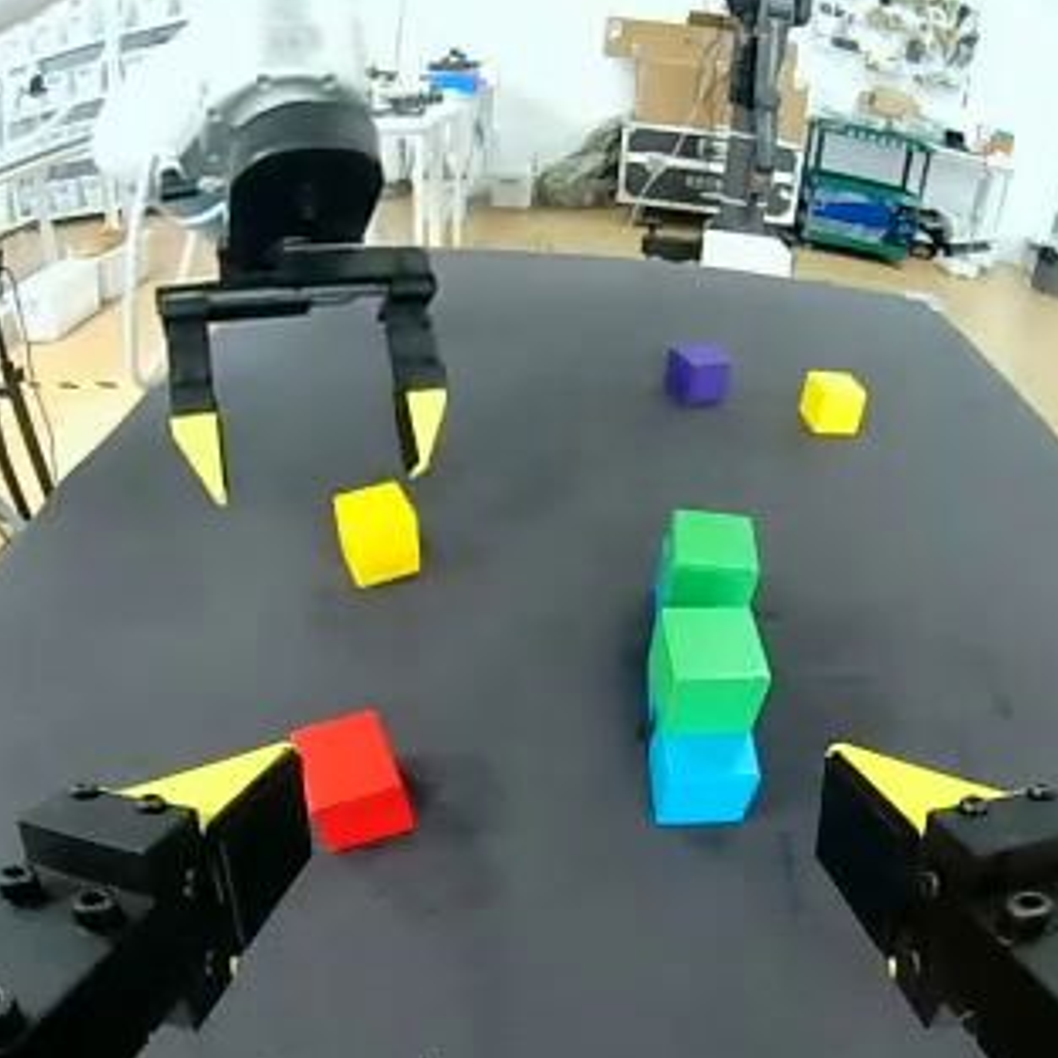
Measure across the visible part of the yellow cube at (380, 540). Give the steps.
Actual size ≈ 4.1 cm
Opposite edges: (367, 487), (390, 579)
Size in the image = √((390 - 367)² + (579 - 487)²) = 95 px
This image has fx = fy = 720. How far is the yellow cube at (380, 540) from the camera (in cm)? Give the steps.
Depth = focal length · actual size / size in the image = 720 · 4.1 / 95 = 31.1 cm
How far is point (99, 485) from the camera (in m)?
0.34
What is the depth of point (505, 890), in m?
0.20
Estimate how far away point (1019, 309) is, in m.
3.25
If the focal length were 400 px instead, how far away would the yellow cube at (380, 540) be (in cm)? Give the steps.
Depth = focal length · actual size / size in the image = 400 · 4.1 / 95 = 17.3 cm
